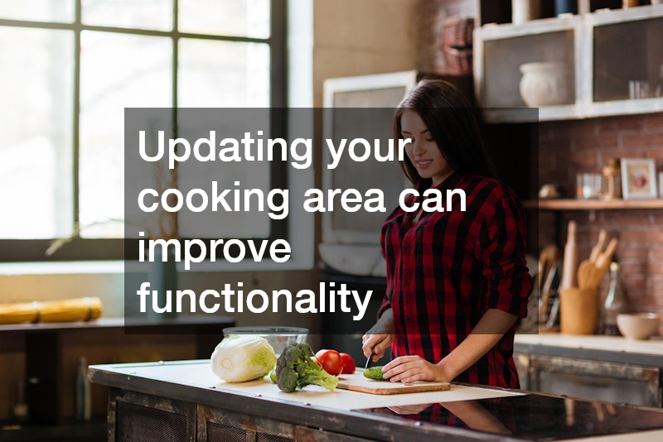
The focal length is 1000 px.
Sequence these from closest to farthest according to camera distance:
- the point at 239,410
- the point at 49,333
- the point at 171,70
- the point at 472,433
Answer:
the point at 472,433 < the point at 239,410 < the point at 49,333 < the point at 171,70

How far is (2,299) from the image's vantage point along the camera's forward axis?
4828mm

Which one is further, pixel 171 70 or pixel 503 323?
pixel 171 70

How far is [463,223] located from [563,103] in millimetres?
2077

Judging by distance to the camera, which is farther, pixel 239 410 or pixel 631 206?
pixel 631 206

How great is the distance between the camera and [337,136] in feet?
17.6

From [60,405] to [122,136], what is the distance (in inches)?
60.2

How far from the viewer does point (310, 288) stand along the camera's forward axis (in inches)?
225

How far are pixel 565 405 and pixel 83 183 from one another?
354 cm

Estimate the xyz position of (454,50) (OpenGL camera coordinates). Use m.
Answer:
(0.65, 0.91, -5.32)

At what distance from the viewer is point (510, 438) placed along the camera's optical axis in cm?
185

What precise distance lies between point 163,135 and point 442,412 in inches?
144

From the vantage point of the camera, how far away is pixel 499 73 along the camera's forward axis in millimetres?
4988

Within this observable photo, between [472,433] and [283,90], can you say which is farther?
[283,90]

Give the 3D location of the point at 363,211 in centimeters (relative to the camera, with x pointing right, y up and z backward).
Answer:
(17, 5, -522)

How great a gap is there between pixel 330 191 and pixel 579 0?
161cm

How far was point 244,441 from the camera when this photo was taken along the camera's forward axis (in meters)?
2.45

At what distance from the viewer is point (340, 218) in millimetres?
5332

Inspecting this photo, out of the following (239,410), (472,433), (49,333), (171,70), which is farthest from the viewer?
(171,70)

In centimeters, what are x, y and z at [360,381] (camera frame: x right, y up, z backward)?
(8, -42, -262)

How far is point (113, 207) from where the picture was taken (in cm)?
536

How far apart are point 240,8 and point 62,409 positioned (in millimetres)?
2495

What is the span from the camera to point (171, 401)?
2.69 metres
